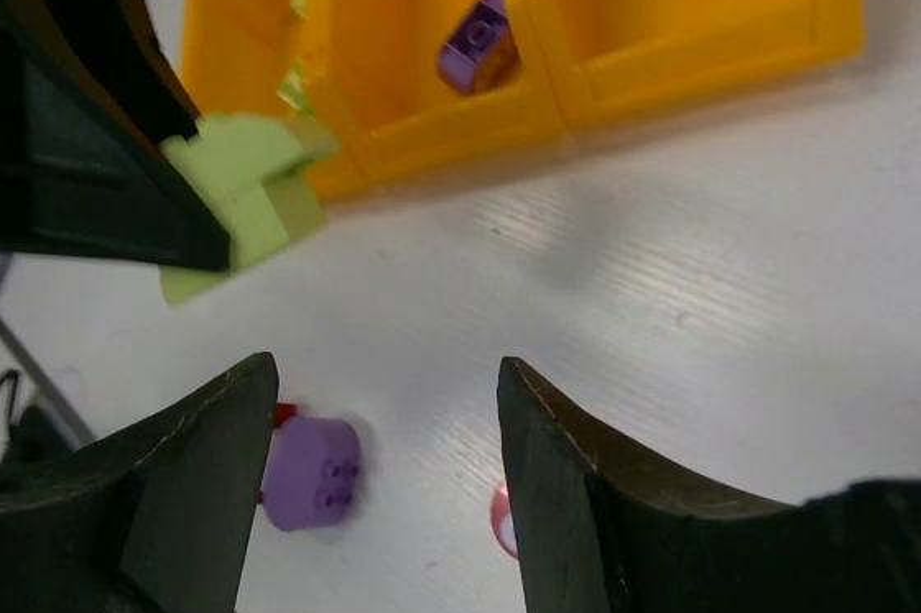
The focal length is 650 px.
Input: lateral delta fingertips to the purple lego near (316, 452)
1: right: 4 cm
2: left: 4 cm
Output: 2: left: 4 cm
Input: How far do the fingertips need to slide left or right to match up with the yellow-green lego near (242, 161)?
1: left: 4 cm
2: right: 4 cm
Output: 1: left: 4 cm
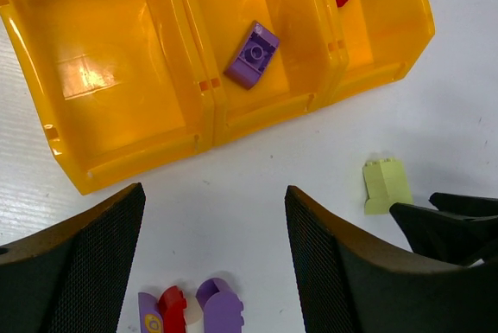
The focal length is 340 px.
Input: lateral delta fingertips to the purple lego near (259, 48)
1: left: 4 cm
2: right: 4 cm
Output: 2: right: 4 cm
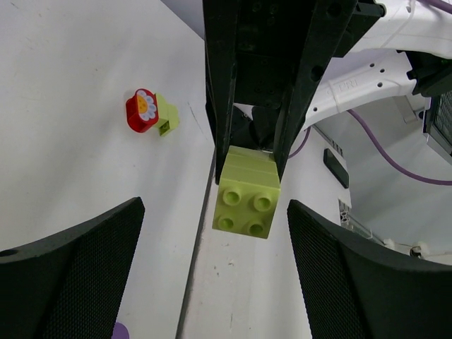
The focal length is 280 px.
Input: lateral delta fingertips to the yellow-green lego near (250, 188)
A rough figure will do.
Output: right: 2 cm
